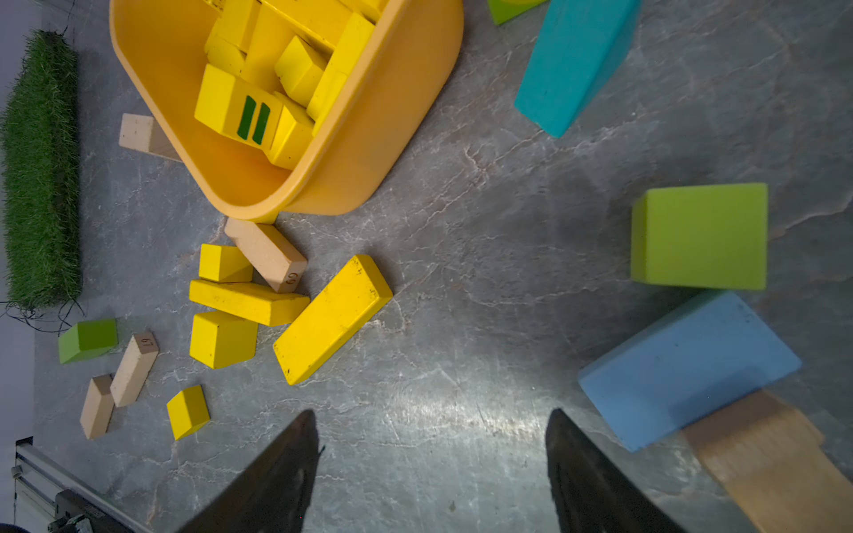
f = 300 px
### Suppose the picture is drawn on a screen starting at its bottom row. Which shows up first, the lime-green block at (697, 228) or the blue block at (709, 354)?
the blue block

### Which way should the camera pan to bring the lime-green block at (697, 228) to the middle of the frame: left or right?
right

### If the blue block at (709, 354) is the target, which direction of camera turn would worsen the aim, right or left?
left

